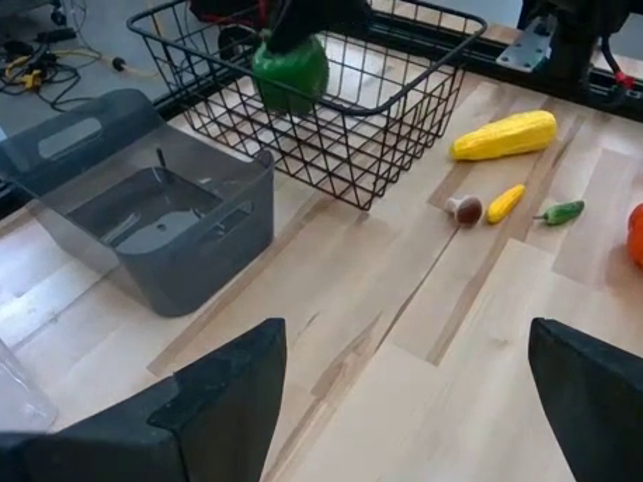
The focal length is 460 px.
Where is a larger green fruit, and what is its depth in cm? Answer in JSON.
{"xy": [298, 69], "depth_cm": 44.8}
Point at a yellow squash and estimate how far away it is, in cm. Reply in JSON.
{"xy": [520, 134], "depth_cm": 48.0}
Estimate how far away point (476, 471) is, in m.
0.28
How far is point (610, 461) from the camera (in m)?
0.08
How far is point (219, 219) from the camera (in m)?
0.33
